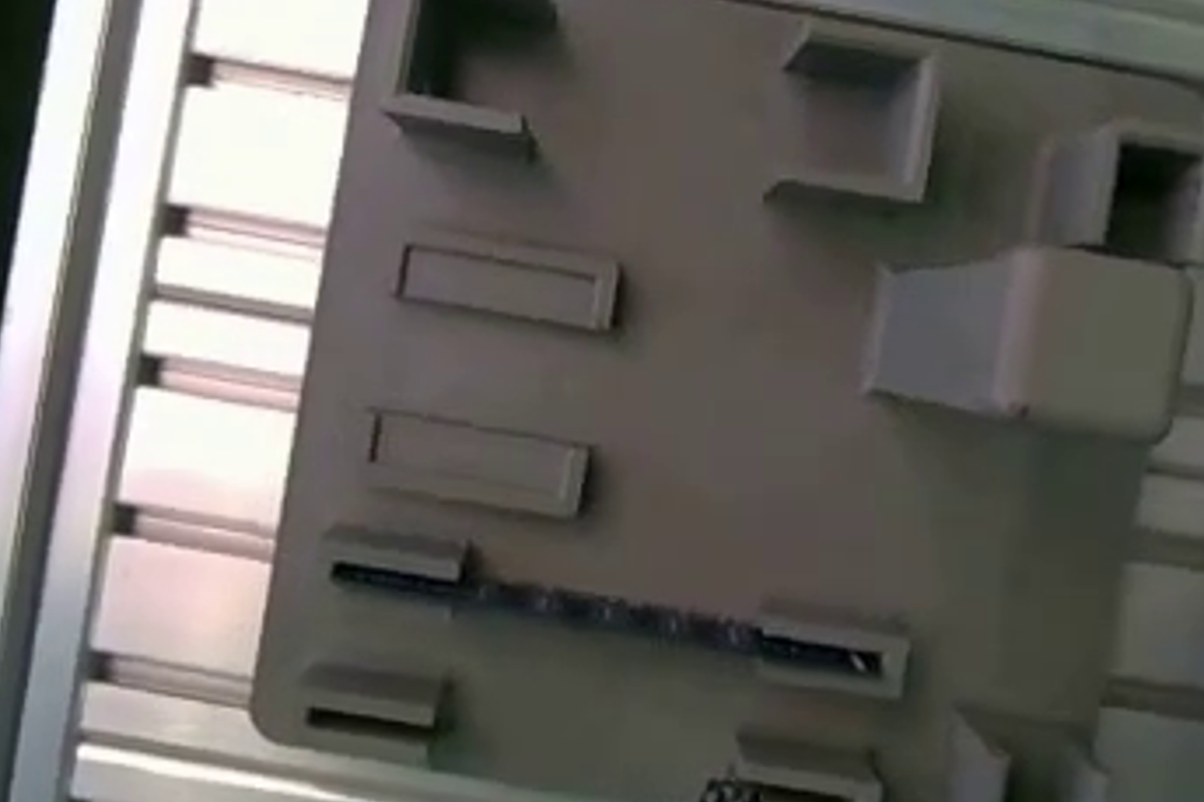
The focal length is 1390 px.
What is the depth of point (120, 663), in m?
0.367
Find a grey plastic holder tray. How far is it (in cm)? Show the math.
Pixel: (747, 351)
Edges: (311, 338), (1139, 481)
Size in the image = √((1139 − 311)² + (481 − 338)²) = 840 px
Actual size ≈ 21.7 cm
Distance = focal length × actual size / size in the image = 1390 × 21.7 / 840 = 35.9 cm
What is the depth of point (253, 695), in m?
0.357
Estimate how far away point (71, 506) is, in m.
0.362
